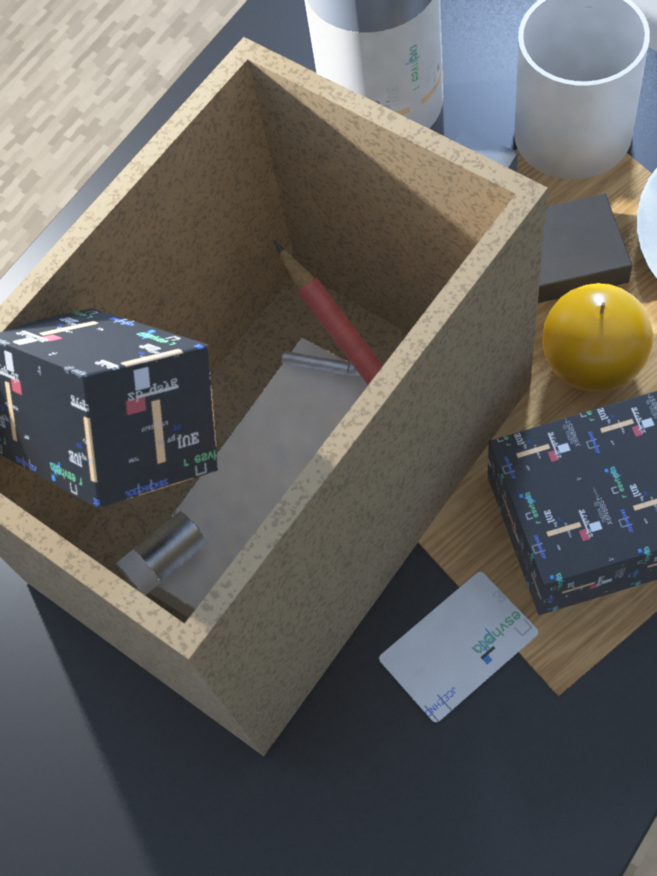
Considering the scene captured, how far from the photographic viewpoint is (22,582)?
81.9 cm

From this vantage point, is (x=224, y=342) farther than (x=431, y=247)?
Yes

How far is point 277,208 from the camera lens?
82.0 centimetres

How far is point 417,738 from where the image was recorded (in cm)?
74.8

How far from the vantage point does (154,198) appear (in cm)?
69.2

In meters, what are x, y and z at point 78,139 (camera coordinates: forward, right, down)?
(1.997, -0.402, -0.480)

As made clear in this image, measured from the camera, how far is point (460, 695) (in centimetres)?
75.3

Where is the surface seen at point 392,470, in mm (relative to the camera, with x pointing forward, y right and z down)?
(667, 34, 17)

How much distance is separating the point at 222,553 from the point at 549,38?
1.438ft

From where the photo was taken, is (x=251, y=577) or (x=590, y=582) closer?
(x=251, y=577)

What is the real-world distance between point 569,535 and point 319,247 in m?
0.261

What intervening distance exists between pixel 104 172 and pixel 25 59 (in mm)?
1250

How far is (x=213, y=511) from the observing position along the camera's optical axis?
77.2cm

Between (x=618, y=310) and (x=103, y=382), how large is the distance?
364 mm

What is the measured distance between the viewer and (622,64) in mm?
890

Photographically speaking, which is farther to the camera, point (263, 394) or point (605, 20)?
point (605, 20)

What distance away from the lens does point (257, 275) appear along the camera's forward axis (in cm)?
84.7

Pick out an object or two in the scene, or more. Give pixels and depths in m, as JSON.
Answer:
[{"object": "box", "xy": [105, 405], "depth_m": 0.566}, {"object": "card", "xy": [458, 646], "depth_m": 0.766}]
